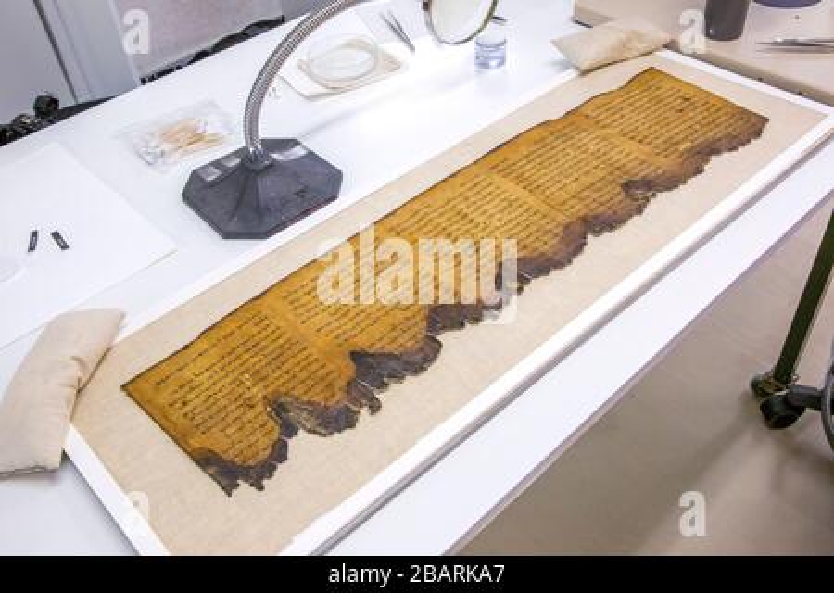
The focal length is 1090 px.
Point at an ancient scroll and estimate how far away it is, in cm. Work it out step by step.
Position in the image: (391, 308)
Edge pixels: (175, 436), (714, 97)
Size in pixels = √((714 - 175)² + (436 - 97)²) = 637 px
True size ≈ 73.6 cm
Distance = focal length × true size / size in pixels = 1090 × 73.6 / 637 = 125.9 cm
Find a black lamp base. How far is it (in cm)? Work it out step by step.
Position in the image: (262, 189)
Edge pixels: (186, 202), (341, 175)
Size in pixels = √((341 - 186)² + (202 - 175)²) = 157 px
True size ≈ 20.2 cm
Distance = focal length × true size / size in pixels = 1090 × 20.2 / 157 = 140.2 cm
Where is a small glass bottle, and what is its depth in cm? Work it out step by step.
Position in the image: (492, 47)
Edge pixels: (484, 69), (499, 19)
Size in pixels = √((499 - 484)² + (69 - 19)²) = 52 px
True size ≈ 7.7 cm
Distance = focal length × true size / size in pixels = 1090 × 7.7 / 52 = 161.4 cm
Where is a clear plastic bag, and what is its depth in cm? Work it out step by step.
Position in the image: (180, 136)
Edge pixels: (132, 147), (230, 121)
Size in pixels = √((230 - 132)² + (147 - 121)²) = 101 px
True size ≈ 14.3 cm
Distance = focal length × true size / size in pixels = 1090 × 14.3 / 101 = 154.3 cm
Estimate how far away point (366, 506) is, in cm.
108.7
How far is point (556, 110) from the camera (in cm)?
148.8
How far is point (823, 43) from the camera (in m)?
1.57
